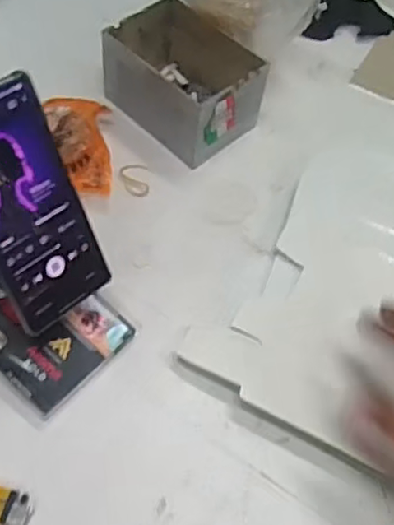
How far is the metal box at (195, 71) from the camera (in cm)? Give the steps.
Edges: (107, 27), (240, 137)
Actual span: about 17.3 cm
Span in the image = sqrt((240 - 107)^2 + (137 - 27)^2) = 173 px
Focal length: about 620 px
Depth = focal length * actual span / span in the image = 620 * 17.3 / 173 = 62.0 cm
